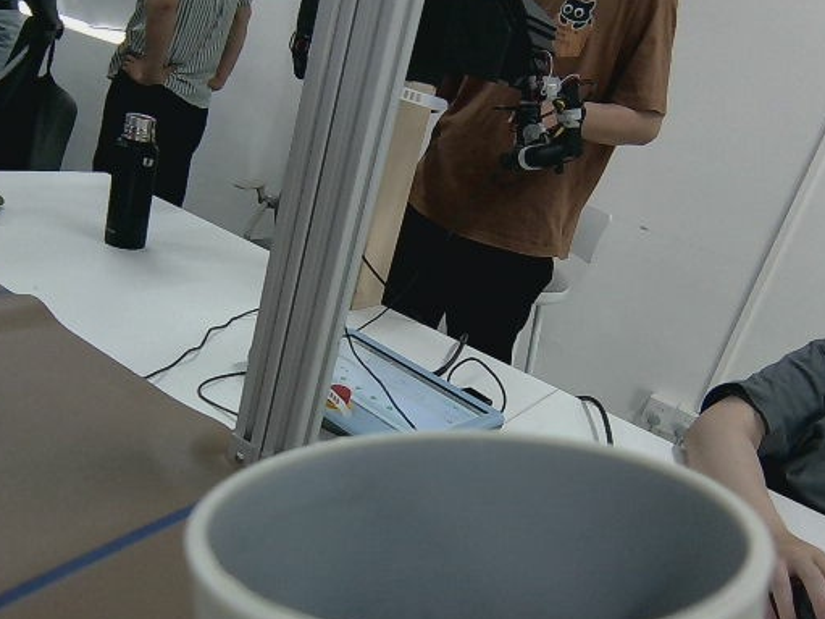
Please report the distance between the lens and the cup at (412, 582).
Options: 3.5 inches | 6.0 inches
6.0 inches
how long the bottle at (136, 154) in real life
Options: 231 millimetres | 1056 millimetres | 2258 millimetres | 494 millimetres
231 millimetres
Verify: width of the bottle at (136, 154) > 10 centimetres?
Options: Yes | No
No
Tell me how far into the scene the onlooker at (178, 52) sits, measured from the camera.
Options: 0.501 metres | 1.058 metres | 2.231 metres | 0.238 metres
2.231 metres
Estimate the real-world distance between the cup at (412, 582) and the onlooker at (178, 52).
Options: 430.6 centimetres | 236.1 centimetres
236.1 centimetres
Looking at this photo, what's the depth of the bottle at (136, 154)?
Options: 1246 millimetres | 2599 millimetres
1246 millimetres
